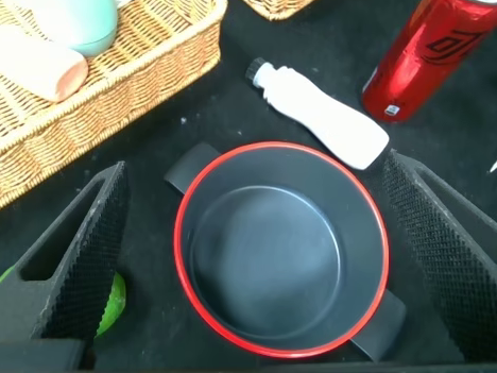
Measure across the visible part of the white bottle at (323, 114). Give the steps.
True span: about 14.8 cm
Endpoints: (255, 61), (377, 156)
Span in the image = sqrt((377 - 255)^2 + (156 - 61)^2) = 155 px
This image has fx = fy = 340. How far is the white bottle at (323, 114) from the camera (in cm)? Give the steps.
Distance = focal length * true span / span in the image = 340 * 14.8 / 155 = 32.5 cm
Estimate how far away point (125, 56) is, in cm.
35.9
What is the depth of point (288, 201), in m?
0.312
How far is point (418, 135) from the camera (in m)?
0.356
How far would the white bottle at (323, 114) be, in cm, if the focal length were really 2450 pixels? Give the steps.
Distance = focal length * true span / span in the image = 2450 * 14.8 / 155 = 233.9 cm
